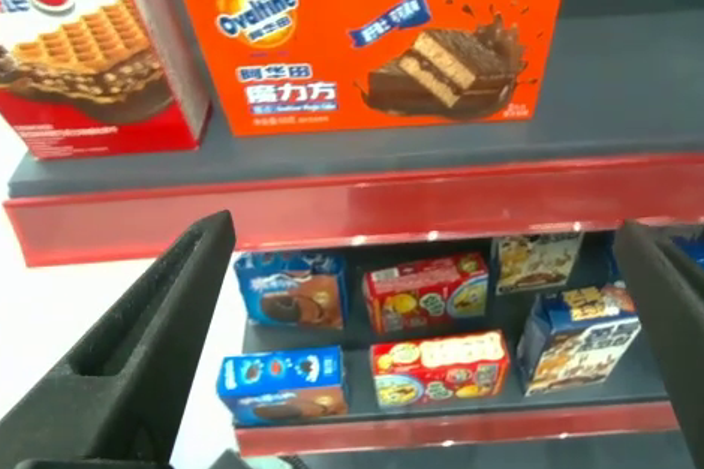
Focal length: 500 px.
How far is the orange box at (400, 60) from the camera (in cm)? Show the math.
True span ≈ 17.0 cm
Endpoints: (207, 60), (544, 60)
Apparent span = 544 − 207 = 337 px
Distance from the camera = focal length × true span ÷ apparent span = 500 × 17.0 ÷ 337 = 25.2 cm
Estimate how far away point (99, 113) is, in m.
0.256
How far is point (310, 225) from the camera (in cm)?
27.3
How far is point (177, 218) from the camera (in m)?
0.273
